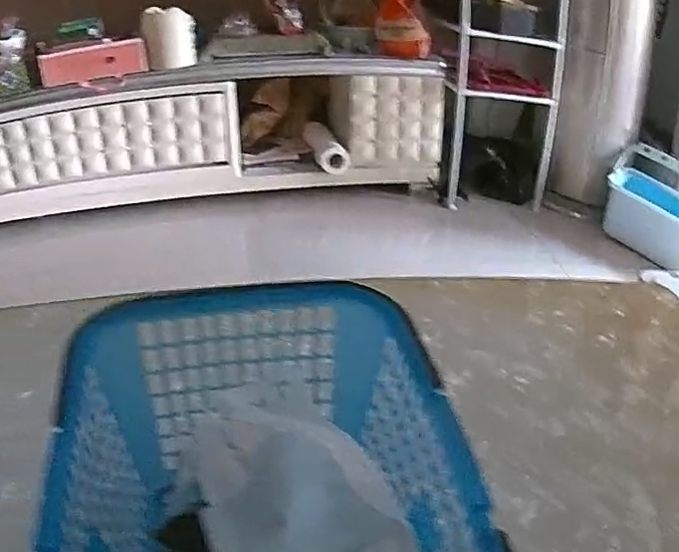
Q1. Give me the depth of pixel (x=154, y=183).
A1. around 1.57 m

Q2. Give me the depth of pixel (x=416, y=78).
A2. around 1.59 m

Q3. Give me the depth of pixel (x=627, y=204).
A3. around 1.60 m

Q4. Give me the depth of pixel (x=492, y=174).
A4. around 1.78 m

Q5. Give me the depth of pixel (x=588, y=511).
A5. around 0.36 m

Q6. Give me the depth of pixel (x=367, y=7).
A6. around 1.62 m

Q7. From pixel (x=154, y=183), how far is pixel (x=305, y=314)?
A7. around 1.35 m

